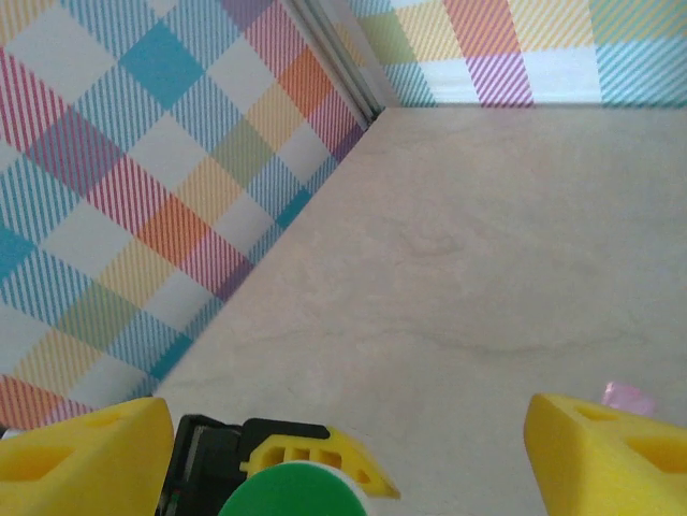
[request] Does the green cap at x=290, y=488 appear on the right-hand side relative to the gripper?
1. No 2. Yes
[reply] 1
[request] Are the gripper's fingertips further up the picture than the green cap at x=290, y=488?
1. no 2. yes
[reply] 2
